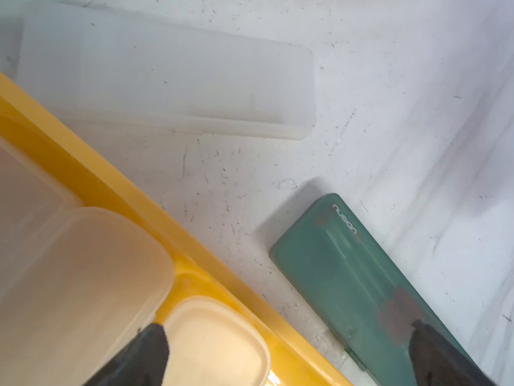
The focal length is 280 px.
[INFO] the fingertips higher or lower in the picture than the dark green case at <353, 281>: lower
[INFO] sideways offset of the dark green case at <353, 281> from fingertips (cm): right: 4.5
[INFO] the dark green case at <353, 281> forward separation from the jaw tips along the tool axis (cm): 9.5
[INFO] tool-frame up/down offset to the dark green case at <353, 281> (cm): down: 7.1
